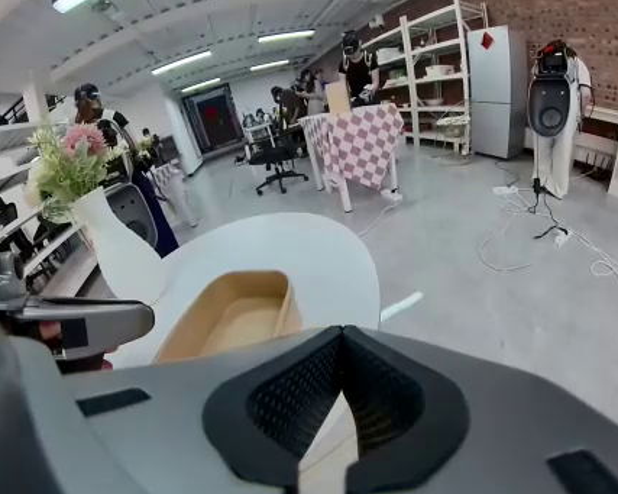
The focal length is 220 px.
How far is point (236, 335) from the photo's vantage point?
0.226 metres

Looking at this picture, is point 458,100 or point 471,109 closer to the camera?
point 471,109

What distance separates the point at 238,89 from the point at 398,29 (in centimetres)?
455.3

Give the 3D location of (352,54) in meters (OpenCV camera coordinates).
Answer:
(0.346, -1.811, 1.580)

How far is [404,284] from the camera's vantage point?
1017 mm

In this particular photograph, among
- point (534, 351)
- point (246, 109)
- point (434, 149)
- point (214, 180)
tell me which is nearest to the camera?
point (534, 351)

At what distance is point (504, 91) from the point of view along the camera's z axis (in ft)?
4.348

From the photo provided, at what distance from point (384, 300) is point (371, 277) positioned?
80.8 cm

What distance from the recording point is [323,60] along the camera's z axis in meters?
4.840

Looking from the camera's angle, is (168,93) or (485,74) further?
(168,93)

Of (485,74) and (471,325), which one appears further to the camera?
(485,74)

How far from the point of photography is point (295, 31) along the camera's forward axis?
10.275ft

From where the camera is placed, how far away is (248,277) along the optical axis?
249 mm

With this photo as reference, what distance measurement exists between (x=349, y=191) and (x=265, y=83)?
5.238m

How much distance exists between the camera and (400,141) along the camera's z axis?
122.96 inches

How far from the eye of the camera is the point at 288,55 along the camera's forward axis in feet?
15.809

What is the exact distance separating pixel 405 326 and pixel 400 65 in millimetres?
4023

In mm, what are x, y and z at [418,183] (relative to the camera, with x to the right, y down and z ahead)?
(1024, -593, 1820)

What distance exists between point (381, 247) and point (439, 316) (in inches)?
22.26

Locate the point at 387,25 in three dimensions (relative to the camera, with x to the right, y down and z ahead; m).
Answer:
(1.224, -3.907, 2.565)

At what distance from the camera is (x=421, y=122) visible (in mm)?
2863

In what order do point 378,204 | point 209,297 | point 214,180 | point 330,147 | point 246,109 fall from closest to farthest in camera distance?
point 209,297 → point 330,147 → point 378,204 → point 214,180 → point 246,109

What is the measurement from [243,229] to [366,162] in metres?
1.307
